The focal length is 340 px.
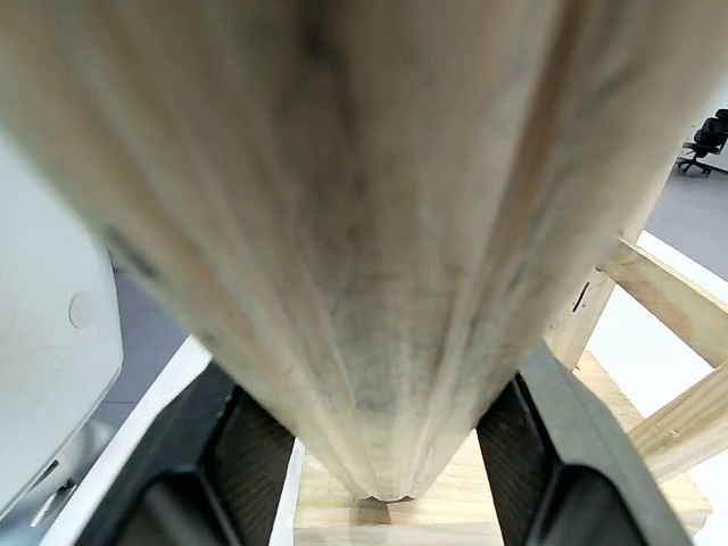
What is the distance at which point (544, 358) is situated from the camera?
0.068 meters

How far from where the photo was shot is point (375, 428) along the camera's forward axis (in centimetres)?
6.9

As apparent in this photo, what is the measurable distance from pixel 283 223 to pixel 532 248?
0.105 feet

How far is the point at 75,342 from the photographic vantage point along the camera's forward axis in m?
0.194

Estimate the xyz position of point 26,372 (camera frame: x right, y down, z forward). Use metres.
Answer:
(-0.171, 0.041, 0.168)

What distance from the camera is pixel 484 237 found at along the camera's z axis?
0.143 feet

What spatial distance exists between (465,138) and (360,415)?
5.1cm

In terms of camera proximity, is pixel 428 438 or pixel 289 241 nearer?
pixel 289 241

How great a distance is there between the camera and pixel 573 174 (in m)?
0.039

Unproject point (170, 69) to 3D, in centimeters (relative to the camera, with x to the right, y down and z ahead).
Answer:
(-1.9, -2.0, 3.2)

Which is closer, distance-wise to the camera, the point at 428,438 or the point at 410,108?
the point at 410,108

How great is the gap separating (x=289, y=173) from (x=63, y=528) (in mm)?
275

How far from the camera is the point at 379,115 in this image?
0.034 meters

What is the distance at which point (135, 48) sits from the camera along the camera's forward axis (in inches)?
1.20

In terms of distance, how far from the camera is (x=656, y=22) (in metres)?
0.032

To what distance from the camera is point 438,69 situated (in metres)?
0.032

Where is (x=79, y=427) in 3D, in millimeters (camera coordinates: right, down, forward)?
(-172, 80, 201)

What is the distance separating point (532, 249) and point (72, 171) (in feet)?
0.179

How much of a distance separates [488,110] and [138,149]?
3.6cm

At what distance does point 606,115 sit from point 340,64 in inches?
1.07

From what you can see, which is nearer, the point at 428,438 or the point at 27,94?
the point at 27,94
